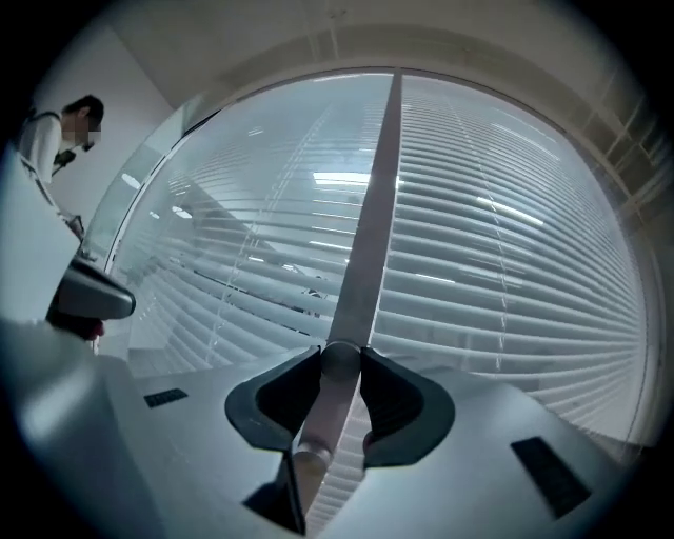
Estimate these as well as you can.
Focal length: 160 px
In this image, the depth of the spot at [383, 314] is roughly 131 mm.
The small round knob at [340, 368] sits 109 mm from the camera.
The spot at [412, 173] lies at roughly 183 mm from the camera.
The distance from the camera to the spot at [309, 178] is 221 mm.
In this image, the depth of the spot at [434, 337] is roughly 119 mm.
